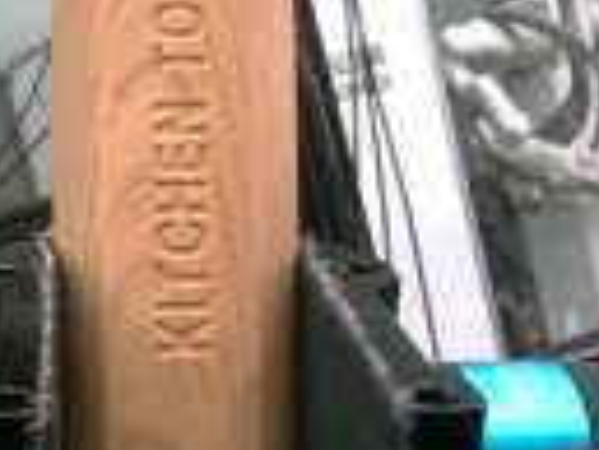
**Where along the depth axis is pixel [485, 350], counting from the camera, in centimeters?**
266.5 cm

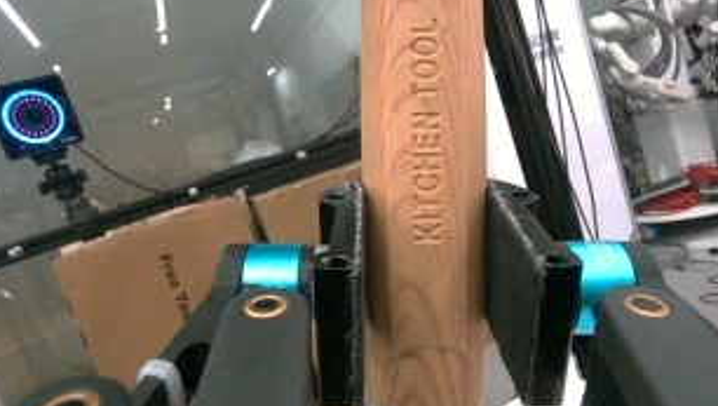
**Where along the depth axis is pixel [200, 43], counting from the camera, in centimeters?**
252.0 cm

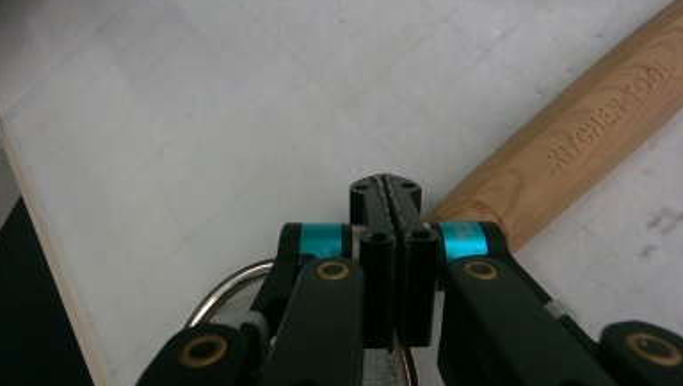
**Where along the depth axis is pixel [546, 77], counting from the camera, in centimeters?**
11.9 cm

